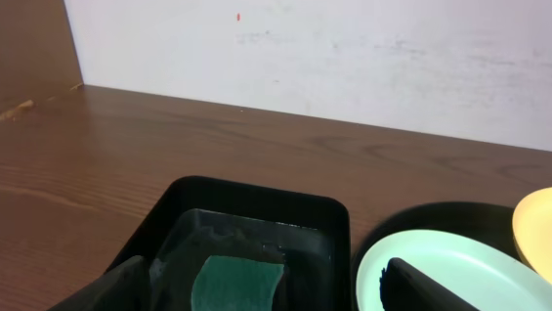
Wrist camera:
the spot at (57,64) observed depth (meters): 0.610
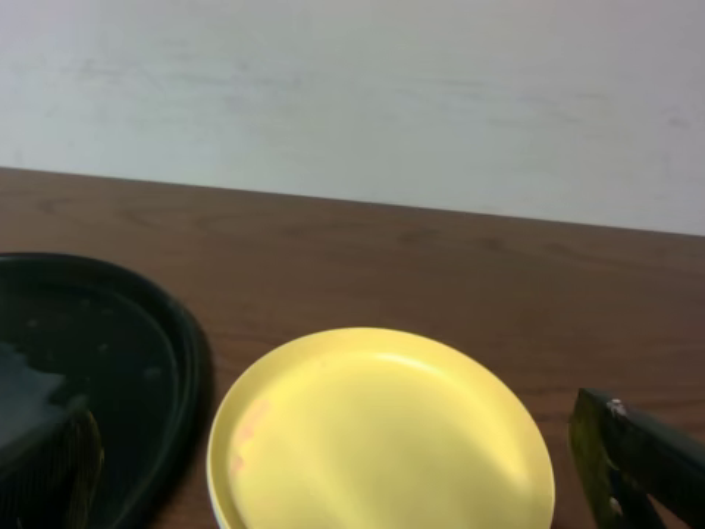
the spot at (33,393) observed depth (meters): 0.312
